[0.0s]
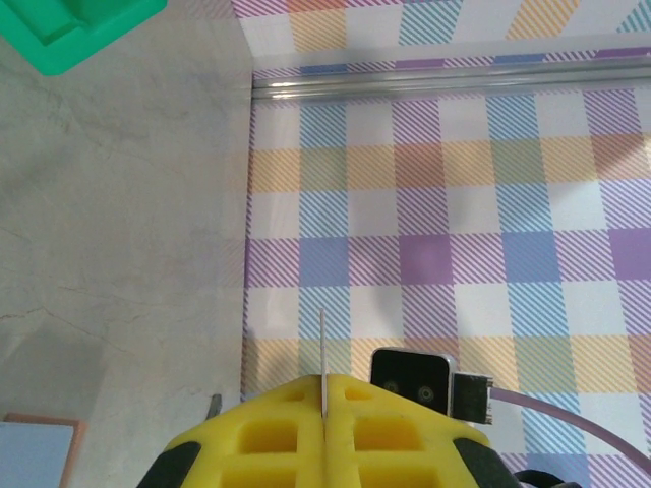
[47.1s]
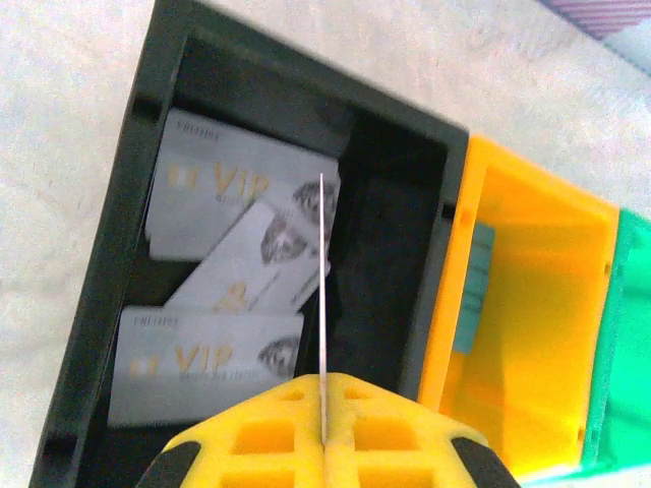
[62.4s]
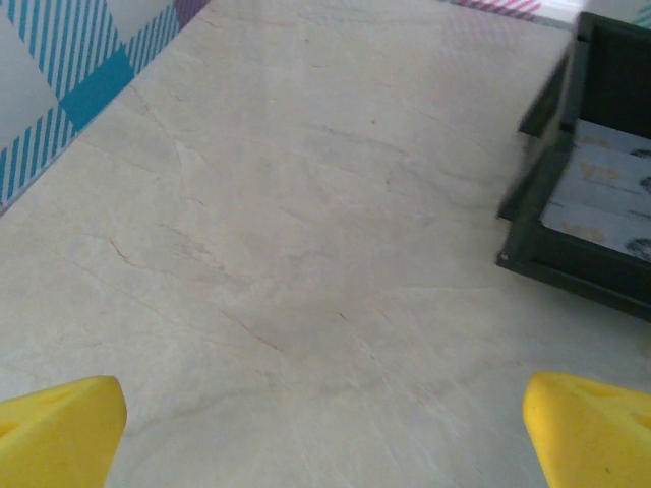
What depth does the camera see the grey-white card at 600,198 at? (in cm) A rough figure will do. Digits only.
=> 27
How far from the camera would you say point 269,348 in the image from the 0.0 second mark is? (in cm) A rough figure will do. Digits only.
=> 67
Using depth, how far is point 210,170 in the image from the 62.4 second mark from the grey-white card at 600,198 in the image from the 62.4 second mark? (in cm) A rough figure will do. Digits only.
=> 27
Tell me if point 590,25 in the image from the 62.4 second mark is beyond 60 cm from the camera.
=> No
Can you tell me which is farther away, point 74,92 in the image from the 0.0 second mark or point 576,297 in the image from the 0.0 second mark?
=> point 576,297 in the image from the 0.0 second mark
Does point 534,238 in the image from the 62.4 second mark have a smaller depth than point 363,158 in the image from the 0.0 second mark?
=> Yes
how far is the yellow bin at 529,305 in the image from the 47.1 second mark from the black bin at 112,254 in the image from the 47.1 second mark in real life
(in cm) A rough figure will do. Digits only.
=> 23
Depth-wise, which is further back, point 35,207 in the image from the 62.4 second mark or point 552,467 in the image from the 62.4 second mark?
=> point 35,207 in the image from the 62.4 second mark
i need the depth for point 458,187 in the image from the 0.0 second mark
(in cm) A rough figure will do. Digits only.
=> 72
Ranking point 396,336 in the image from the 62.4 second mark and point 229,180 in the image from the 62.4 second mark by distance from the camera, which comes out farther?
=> point 229,180 in the image from the 62.4 second mark
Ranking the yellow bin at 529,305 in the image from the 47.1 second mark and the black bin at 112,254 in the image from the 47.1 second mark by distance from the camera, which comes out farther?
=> yellow bin
